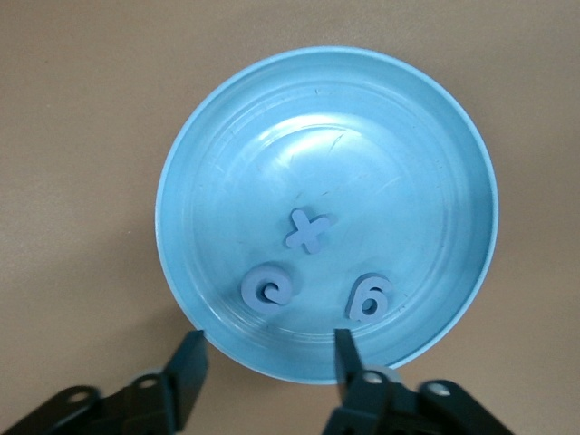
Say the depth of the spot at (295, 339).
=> 22.7 cm
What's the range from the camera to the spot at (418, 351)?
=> 21.5 cm
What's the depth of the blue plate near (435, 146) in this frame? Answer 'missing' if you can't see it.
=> 20.4 cm
